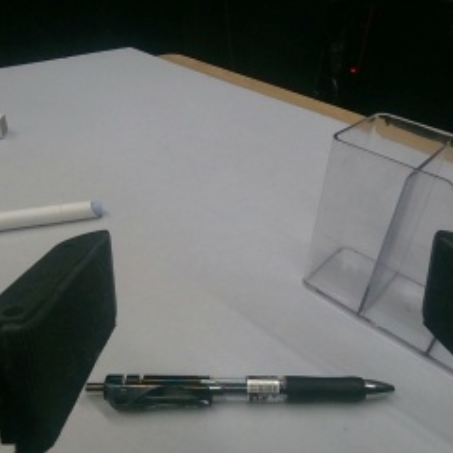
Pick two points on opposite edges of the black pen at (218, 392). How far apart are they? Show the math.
True span ≈ 13.4 cm
Edges: (102, 392), (387, 392)
Span in pixels = 387 − 102 = 285 px
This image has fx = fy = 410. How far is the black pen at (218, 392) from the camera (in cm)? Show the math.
Depth = focal length × true span / span in pixels = 410 × 13.4 / 285 = 19.3 cm
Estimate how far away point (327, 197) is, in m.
0.23
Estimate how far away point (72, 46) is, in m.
1.12
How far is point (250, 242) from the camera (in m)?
0.30
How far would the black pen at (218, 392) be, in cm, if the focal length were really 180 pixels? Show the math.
Depth = focal length × true span / span in pixels = 180 × 13.4 / 285 = 8.5 cm
